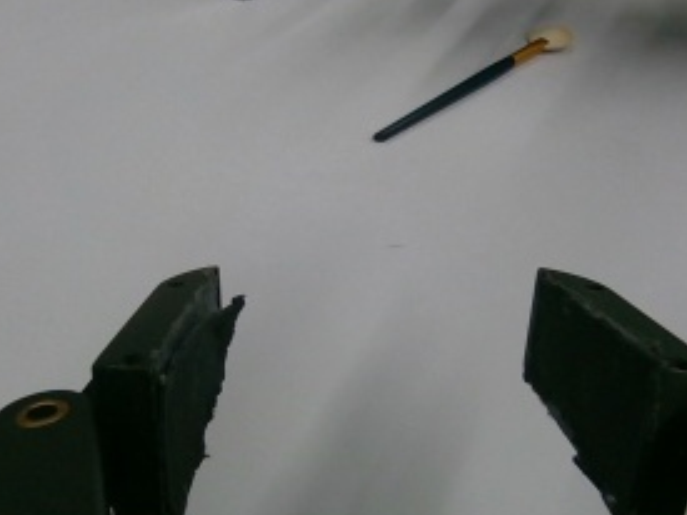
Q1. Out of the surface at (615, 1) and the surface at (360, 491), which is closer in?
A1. the surface at (360, 491)

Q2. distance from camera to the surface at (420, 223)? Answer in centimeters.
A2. 23.7 centimetres

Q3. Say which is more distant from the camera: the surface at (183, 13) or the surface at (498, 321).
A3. the surface at (183, 13)

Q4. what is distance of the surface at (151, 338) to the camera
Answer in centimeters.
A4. 7.4 centimetres

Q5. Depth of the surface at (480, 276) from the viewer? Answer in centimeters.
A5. 22.3 centimetres

